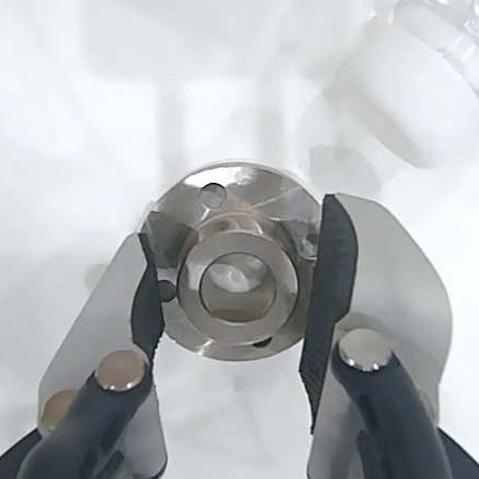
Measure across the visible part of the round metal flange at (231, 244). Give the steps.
True span ≈ 4.8 cm
Opposite edges: (231, 162), (231, 360)
Span in the image = 360 - 162 = 198 px
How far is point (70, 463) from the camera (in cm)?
7.0
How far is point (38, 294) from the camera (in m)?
0.151
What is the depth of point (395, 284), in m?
0.099
